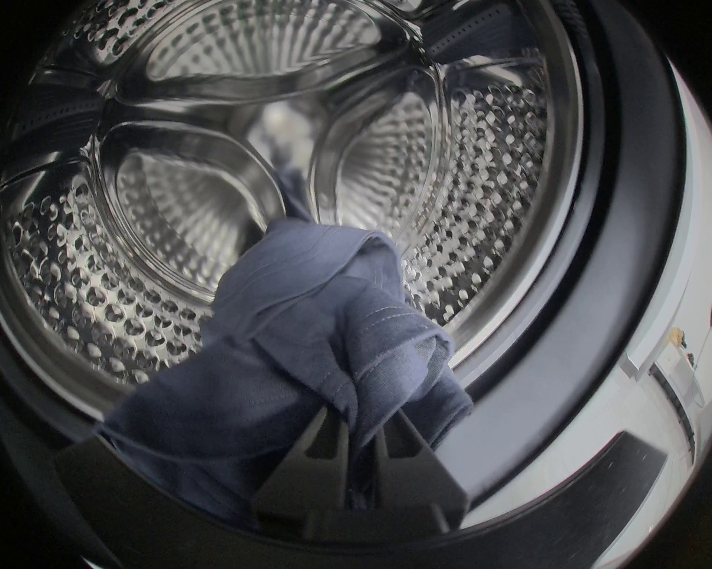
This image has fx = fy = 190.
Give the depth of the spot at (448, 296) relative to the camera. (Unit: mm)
241 mm
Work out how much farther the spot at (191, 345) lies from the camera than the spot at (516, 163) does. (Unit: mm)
26 mm
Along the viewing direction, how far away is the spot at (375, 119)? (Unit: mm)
195 mm
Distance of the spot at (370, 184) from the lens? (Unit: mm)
259 mm
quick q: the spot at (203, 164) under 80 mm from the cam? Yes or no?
no
